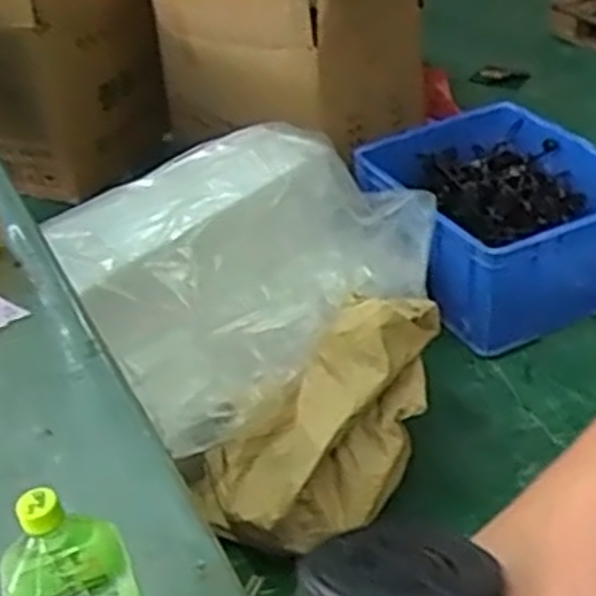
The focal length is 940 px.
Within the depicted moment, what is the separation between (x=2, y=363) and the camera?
44.26 inches

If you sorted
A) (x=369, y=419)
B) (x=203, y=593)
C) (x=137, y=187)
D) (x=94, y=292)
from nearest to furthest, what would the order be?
1. (x=203, y=593)
2. (x=369, y=419)
3. (x=94, y=292)
4. (x=137, y=187)

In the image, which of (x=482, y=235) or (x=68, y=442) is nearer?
(x=68, y=442)

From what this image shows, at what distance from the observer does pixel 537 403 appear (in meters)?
1.962

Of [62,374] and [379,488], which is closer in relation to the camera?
[62,374]

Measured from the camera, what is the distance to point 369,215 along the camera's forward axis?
7.129 ft

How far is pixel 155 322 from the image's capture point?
193.8 centimetres

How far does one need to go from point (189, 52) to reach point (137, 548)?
2.089 m

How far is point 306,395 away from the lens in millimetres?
1601

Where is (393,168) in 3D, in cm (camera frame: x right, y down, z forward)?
(23.5, -31.9, 234.2)

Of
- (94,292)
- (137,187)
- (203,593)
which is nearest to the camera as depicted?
(203,593)

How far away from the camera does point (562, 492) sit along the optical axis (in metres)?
0.350

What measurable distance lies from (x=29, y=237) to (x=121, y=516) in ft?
2.015

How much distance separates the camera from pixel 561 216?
2146 millimetres

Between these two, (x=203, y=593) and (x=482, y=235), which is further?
(x=482, y=235)

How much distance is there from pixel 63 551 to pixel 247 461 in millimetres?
943

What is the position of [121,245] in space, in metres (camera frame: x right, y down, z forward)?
(-0.373, -0.111, 1.975)

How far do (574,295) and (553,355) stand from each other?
15.1 cm

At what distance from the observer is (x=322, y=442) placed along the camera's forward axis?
5.120 ft

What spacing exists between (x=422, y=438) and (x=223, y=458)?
44.7 cm

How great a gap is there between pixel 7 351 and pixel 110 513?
32.5 centimetres

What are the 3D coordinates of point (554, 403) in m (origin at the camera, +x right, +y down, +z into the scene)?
(0.537, 0.221, 1.977)

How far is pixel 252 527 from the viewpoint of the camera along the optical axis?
62.14 inches
